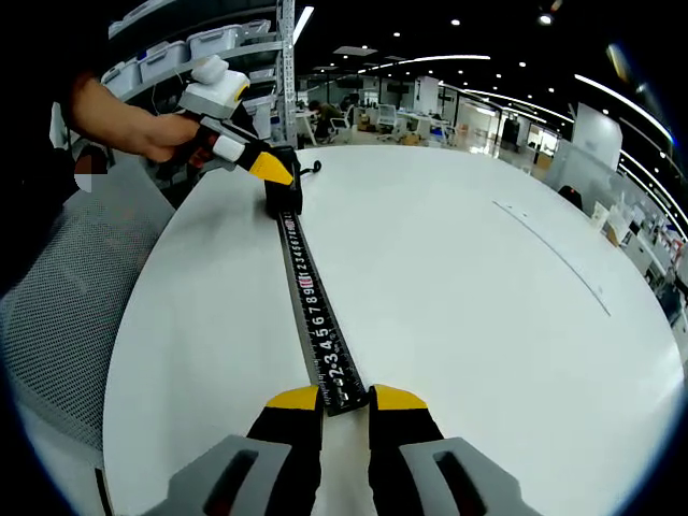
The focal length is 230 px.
Q1. What's the distance from my viewpoint to the surface at column 299, row 152? Tell me briefly.
A1. Roughly 577 millimeters.

Q2. Quick one: the surface at column 542, row 269 nearer the lens than the surface at column 432, row 112?
A2. yep

Q3. Does the surface at column 235, row 275 lie farther from the camera than the surface at column 441, row 310?
A3. yep

Q4. Is the surface at column 282, row 169 out past 600 millimeters from the camera?
A4. nope

